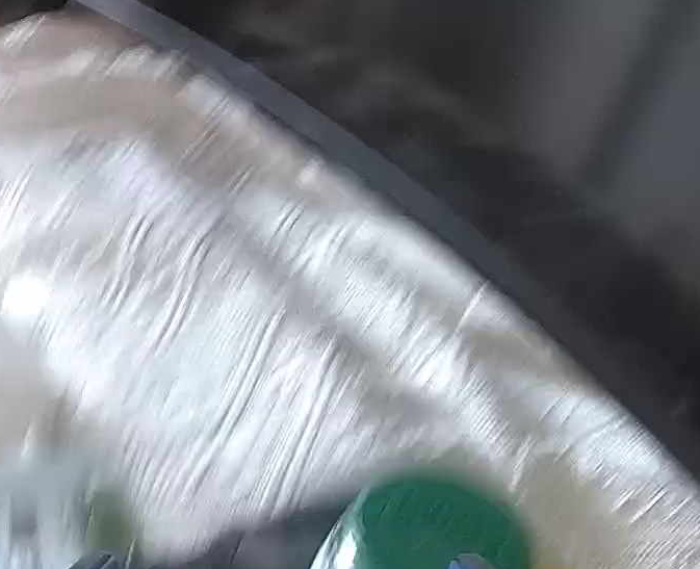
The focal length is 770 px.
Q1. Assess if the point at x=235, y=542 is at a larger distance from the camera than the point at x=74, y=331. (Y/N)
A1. N

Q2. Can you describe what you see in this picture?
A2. A blurry close view shows a shiny, wrinkled whitish surface with a dark area beyond its edge and a rounded green object at the bottom.

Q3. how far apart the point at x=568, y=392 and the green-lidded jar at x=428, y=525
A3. roughly 15.0 centimeters

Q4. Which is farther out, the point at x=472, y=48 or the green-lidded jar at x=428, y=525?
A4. the point at x=472, y=48

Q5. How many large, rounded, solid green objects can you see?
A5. There is one.

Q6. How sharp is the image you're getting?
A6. Quite blurry, with visible motion blur.

